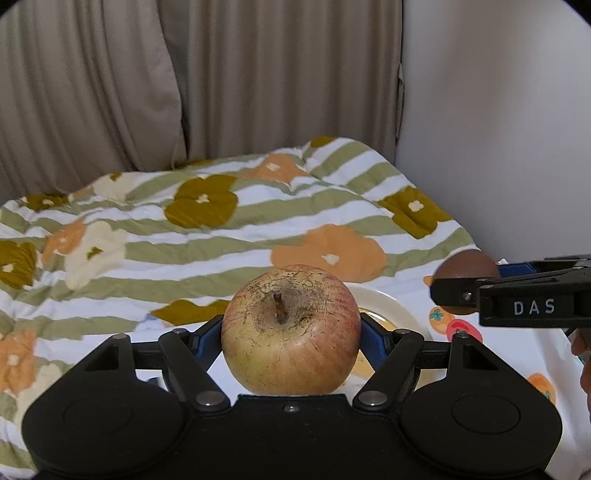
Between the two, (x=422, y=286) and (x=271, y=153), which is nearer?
(x=422, y=286)

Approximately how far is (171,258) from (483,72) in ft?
3.889

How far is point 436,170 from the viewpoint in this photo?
3.451 feet

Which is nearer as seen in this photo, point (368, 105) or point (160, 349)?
point (160, 349)

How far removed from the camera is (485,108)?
67.5 centimetres

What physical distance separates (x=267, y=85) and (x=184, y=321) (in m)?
1.007

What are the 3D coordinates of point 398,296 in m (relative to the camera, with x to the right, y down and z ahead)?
(0.155, 0.058, 0.377)

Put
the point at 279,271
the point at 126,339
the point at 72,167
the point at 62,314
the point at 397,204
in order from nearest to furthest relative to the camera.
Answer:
the point at 126,339 < the point at 279,271 < the point at 62,314 < the point at 397,204 < the point at 72,167

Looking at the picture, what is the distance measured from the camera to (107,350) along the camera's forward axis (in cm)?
7.7

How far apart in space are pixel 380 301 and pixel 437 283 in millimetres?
180

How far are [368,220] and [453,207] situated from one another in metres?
0.535

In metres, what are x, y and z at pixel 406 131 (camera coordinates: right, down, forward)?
(0.566, -0.615, 1.174)

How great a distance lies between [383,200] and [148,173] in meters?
0.911

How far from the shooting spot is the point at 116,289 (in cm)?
61.6

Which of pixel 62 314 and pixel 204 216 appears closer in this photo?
pixel 62 314

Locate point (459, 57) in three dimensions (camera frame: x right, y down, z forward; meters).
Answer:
(0.634, -0.751, 0.687)

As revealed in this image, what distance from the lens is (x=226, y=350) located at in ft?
0.385

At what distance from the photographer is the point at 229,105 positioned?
1.041 metres

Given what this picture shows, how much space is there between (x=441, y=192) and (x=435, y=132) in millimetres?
270

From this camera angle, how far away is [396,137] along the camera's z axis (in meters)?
1.257

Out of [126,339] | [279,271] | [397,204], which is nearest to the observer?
[126,339]

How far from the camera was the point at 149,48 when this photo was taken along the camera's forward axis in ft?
2.203

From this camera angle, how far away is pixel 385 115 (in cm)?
117.4
